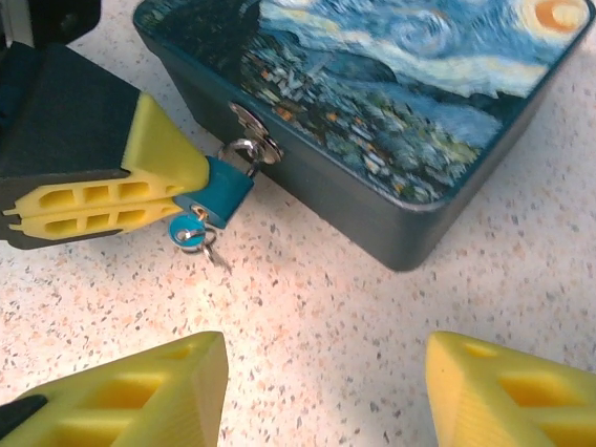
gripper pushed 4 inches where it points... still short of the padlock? no
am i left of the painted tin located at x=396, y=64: yes
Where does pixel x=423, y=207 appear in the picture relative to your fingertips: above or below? above
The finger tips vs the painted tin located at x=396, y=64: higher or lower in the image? lower
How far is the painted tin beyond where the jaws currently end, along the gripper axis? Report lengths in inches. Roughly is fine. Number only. 4
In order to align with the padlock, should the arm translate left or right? left
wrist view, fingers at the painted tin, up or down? up
